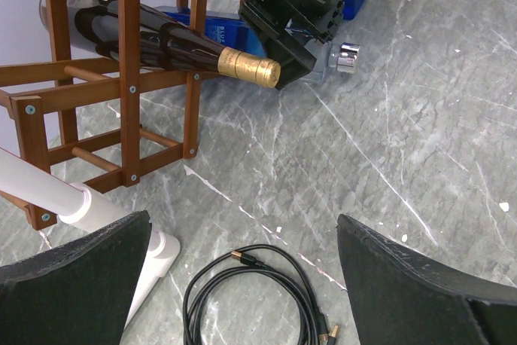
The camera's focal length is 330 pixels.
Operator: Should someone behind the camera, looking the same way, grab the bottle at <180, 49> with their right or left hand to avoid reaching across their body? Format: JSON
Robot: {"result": "left"}
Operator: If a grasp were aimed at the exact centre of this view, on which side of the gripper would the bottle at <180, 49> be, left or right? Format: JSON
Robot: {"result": "left"}
